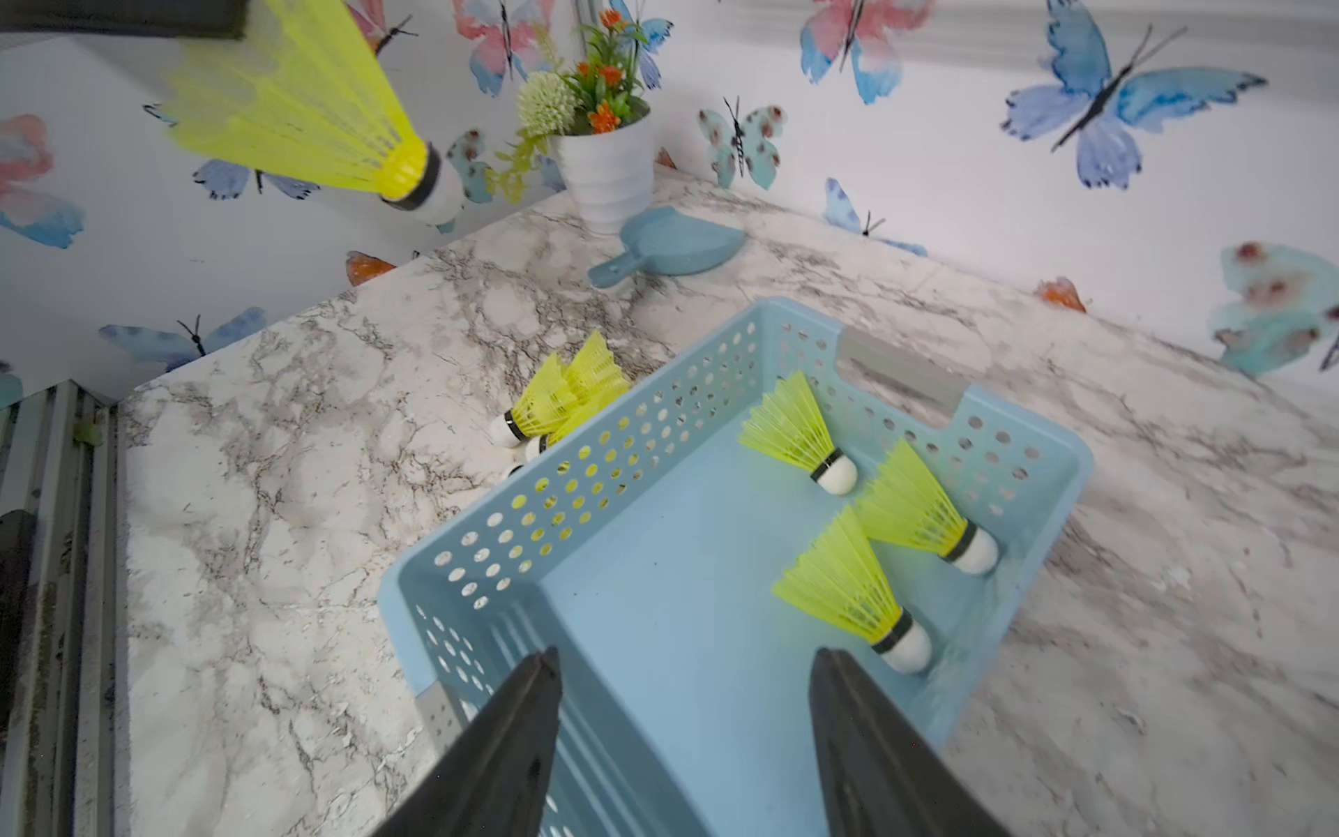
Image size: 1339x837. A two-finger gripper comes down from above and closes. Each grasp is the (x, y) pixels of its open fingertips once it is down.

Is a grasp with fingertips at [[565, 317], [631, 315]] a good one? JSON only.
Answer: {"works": false, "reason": "misses"}

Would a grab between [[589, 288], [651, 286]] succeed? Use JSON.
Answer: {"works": true}

